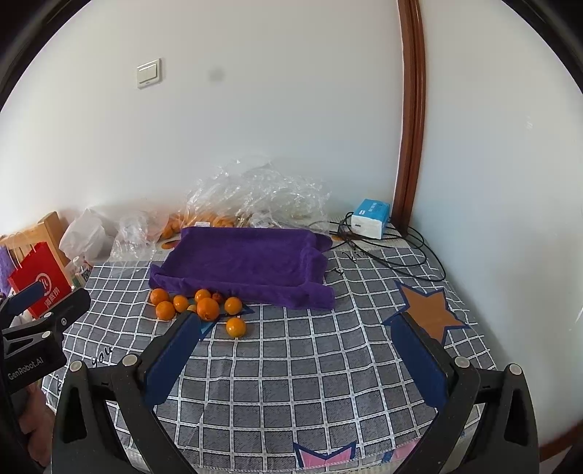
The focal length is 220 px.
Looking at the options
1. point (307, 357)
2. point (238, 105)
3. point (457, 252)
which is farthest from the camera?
point (238, 105)

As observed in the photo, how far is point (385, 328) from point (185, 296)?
0.386 m

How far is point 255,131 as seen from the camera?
0.574 metres

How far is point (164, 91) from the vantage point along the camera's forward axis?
0.459 meters

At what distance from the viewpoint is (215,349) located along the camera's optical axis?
321mm

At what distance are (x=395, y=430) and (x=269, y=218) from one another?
54.7 cm

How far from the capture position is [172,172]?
1.984ft

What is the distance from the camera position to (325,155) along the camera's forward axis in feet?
2.073

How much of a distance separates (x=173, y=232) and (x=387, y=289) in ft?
2.000

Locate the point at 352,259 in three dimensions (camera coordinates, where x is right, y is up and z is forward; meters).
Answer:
(0.131, -0.026, 0.512)

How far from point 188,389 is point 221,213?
0.488 m

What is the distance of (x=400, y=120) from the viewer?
574mm

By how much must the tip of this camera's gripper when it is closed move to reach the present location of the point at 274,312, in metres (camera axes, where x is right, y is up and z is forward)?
(-0.040, -0.079, 0.263)

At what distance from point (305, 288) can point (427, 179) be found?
50.3 centimetres

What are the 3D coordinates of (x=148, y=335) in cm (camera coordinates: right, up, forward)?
(-27.2, -16.1, 32.8)

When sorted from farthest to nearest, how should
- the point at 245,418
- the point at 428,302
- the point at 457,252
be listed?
the point at 457,252
the point at 428,302
the point at 245,418

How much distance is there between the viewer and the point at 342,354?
0.316 metres

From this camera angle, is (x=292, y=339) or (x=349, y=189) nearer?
(x=292, y=339)

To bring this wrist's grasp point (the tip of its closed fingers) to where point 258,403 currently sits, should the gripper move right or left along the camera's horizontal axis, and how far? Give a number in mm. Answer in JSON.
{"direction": "left", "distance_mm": 53}

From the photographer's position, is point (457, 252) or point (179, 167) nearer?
point (457, 252)

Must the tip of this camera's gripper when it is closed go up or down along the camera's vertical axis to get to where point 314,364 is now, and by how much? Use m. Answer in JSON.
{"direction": "down", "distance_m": 0.137}

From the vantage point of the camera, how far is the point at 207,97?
19.62 inches

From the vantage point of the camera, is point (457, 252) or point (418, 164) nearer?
point (457, 252)

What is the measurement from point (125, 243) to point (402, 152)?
881 millimetres

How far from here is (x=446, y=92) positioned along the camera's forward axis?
38.2 cm

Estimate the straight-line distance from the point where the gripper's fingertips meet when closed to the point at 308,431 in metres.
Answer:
0.223

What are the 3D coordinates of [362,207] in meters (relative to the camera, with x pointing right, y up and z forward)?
(0.193, 0.119, 0.629)
